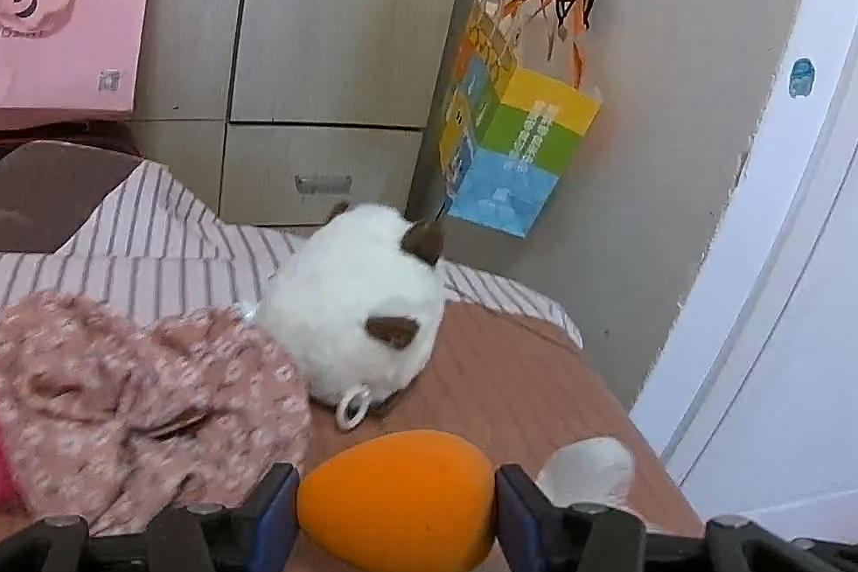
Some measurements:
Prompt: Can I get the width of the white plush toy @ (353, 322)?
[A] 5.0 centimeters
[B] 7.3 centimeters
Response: B

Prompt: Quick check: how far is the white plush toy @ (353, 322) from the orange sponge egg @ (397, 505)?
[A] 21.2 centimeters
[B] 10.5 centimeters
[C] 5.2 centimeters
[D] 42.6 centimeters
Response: B

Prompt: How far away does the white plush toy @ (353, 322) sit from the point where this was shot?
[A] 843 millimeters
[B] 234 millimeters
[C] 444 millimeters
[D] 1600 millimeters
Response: B

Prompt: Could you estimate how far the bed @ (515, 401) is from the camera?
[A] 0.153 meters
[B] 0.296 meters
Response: B

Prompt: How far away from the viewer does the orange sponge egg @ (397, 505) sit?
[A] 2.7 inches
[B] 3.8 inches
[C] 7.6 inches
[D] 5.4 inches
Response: D

